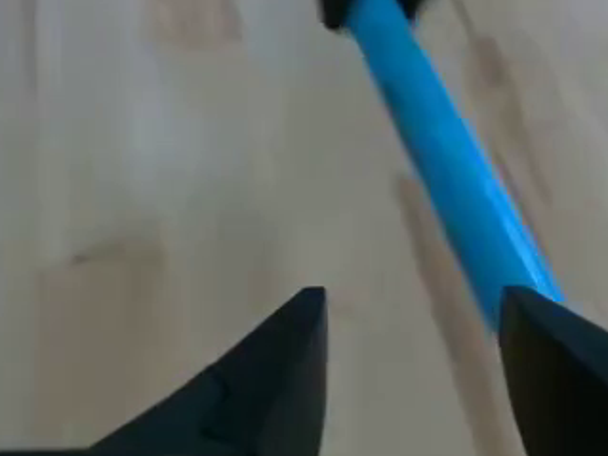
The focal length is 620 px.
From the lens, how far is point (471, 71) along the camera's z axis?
0.27 meters

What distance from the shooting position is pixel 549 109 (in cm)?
25.5

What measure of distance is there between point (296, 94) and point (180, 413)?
0.21m

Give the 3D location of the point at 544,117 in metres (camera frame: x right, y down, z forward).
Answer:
(0.102, -0.047, 0.253)

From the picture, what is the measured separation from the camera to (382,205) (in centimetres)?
23.4

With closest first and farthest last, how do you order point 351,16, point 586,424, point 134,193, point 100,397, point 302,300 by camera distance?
point 586,424
point 302,300
point 351,16
point 100,397
point 134,193

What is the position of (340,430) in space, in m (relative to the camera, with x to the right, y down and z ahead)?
(0.012, 0.064, 0.197)

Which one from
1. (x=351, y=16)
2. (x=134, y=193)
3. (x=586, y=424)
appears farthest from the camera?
(x=134, y=193)

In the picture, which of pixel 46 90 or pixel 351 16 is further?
pixel 46 90

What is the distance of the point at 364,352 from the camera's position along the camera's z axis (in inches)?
8.20

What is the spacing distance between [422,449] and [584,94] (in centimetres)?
16.7

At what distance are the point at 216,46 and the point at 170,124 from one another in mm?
45

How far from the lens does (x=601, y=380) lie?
0.07 m

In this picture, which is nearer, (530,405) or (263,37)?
(530,405)

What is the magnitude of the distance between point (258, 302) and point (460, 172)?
10.1 cm

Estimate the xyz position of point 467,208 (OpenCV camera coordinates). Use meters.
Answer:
(0.036, -0.004, 0.131)

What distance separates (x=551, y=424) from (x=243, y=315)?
0.14 meters

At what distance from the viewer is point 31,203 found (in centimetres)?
23.6

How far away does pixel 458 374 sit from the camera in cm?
20.4

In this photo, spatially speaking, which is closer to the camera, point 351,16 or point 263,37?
point 351,16

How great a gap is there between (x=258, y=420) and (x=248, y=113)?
0.20 m

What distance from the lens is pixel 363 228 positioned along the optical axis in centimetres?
23.0

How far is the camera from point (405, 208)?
23.3 centimetres
